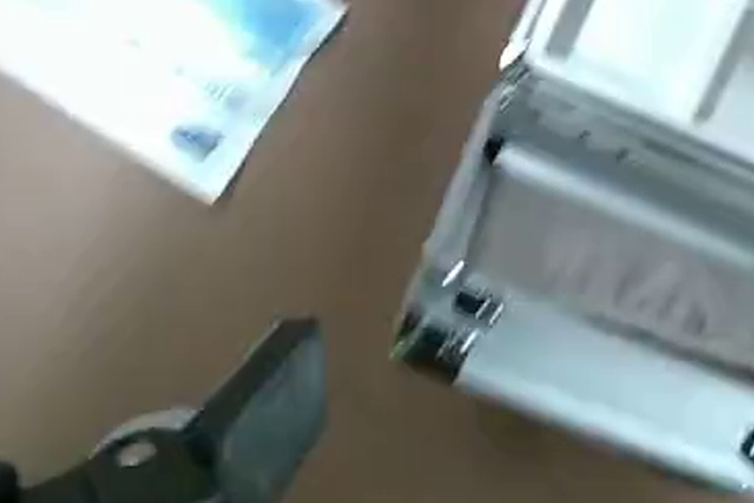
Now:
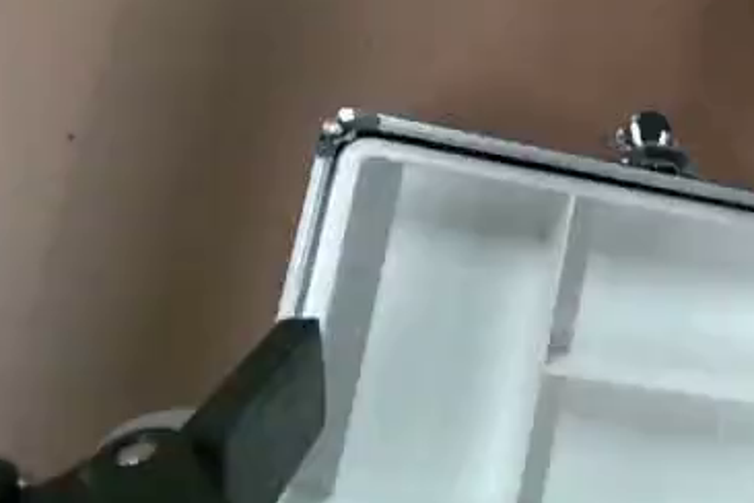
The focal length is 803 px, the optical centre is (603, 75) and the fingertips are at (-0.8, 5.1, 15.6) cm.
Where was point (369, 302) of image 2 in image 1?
out of view
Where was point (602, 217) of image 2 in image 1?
out of view
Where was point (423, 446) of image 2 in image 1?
[646, 35]
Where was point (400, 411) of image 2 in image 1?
[633, 5]
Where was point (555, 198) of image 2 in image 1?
out of view
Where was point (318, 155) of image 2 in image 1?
out of view
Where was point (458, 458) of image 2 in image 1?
[669, 51]
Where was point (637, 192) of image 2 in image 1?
out of view
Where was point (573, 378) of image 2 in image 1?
out of view
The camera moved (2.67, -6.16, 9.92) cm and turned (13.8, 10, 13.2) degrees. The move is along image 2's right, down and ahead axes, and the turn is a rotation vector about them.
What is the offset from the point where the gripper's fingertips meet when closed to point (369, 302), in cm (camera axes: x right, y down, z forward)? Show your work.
In image 1: out of view, so can't triangulate
Estimated depth: about 31.2 cm
Right of the camera = (x - centre x) * depth / focal length = (369 - 603) * 31.2 / 803 = -9.1 cm
Down from the camera = (y - centre y) * depth / focal length = (302 - 75) * 31.2 / 803 = 8.8 cm
Offset = (right, down, depth) - fingertips = (-9.1, 8.8, 31.2) - (-0.8, 5.1, 15.6) = (-8.3, 3.7, 15.6) cm
Is that point where the fingertips would close? no
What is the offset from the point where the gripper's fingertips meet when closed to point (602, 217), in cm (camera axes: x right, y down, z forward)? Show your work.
In image 1: out of view, so can't triangulate
Estimated depth: about 33.2 cm
Right of the camera = (x - centre x) * depth / focal length = (602 - 603) * 33.2 / 803 = 0.0 cm
Down from the camera = (y - centre y) * depth / focal length = (217 - 75) * 33.2 / 803 = 5.9 cm
Offset = (right, down, depth) - fingertips = (0.0, 5.9, 33.2) - (-0.8, 5.1, 15.6) = (0.8, 0.8, 17.6) cm
Is that point where the fingertips would close? no
